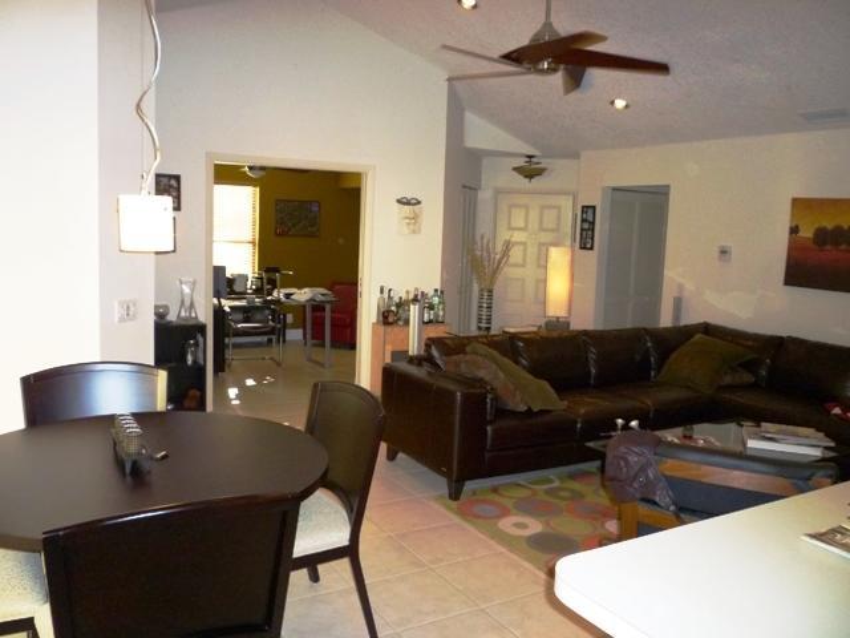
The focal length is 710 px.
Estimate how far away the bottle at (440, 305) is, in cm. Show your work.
Endpoints: (441, 288), (439, 323)
True size ≈ 32.5 cm
Apparent size = √((441 − 439)² + (323 − 288)²) = 35 px
Distance = focal length × true size ÷ apparent size = 710 × 32.5 ÷ 35 = 659.3 cm
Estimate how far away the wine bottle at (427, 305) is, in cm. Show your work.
Endpoints: (426, 291), (426, 324)
True size ≈ 30.7 cm
Apparent size = 324 − 291 = 33 px
Distance = focal length × true size ÷ apparent size = 710 × 30.7 ÷ 33 = 660.5 cm
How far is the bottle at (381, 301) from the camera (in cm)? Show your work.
Endpoints: (383, 285), (381, 322)
True size ≈ 34.4 cm
Apparent size = √((383 − 381)² + (322 − 285)²) = 37 px
Distance = focal length × true size ÷ apparent size = 710 × 34.4 ÷ 37 = 660.1 cm
